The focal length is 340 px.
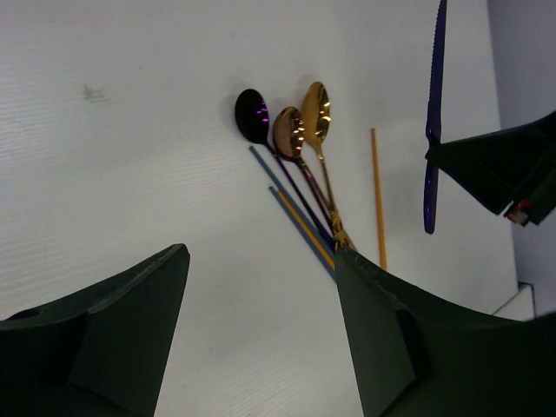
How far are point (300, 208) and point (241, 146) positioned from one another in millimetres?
92

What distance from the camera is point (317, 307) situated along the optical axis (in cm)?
38.7

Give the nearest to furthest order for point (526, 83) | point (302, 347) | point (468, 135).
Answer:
point (302, 347) → point (468, 135) → point (526, 83)

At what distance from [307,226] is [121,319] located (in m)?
0.294

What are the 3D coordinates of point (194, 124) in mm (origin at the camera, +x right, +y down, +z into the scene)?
(-72, -80, 304)

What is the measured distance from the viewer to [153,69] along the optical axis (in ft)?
0.932

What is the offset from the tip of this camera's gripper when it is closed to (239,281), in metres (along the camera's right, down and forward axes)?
(-0.029, 0.050, 0.185)

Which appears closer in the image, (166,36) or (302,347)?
(166,36)

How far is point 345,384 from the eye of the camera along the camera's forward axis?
1.360 feet

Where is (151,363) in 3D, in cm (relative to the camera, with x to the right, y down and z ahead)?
(-4.0, 4.8, 10.9)

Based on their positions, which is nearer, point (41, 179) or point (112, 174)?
point (41, 179)

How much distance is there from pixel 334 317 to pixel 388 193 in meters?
0.172

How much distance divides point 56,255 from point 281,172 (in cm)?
21.1

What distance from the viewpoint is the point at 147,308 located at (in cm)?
10.5

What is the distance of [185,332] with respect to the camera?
309 mm

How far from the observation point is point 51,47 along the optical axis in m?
0.247

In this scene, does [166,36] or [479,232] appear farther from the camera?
[479,232]

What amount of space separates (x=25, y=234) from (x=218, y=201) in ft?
0.497

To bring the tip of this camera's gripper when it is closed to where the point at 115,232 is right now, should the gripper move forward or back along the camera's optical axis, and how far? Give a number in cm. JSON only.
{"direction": "forward", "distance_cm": 12.5}

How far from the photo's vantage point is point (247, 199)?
0.335 m

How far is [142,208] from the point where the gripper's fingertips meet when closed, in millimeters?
173

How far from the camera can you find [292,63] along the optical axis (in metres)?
0.354

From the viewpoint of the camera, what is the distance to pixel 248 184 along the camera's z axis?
33.5cm

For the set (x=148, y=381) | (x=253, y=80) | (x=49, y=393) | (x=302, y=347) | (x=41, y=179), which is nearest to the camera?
(x=49, y=393)

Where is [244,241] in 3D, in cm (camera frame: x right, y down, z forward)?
(-2.9, 2.8, 33.5)

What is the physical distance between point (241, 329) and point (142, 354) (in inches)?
9.79

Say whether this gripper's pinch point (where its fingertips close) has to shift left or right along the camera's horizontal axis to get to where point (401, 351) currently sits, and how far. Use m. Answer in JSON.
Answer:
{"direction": "right", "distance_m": 0.034}
